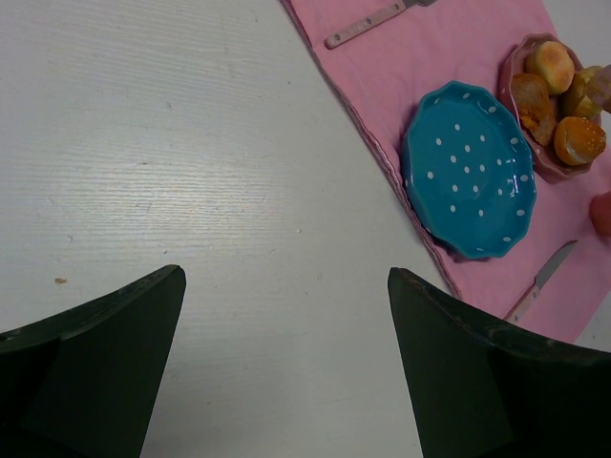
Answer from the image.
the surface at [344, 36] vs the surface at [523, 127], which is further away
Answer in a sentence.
Comparing the surface at [523, 127] and the surface at [344, 36], the more distant object is the surface at [523, 127].
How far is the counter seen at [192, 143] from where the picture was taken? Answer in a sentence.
The counter seen at [192, 143] has a depth from the camera of 30.3 cm.
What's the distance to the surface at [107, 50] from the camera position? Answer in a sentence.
The distance from the camera to the surface at [107, 50] is 28.4 cm.
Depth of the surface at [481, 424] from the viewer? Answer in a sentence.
In this image, the depth of the surface at [481, 424] is roughly 7.7 cm.
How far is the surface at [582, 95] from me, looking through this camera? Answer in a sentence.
The distance between the lens and the surface at [582, 95] is 46.9 cm.
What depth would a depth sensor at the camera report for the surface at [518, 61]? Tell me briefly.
The surface at [518, 61] is at a depth of 47.7 cm.
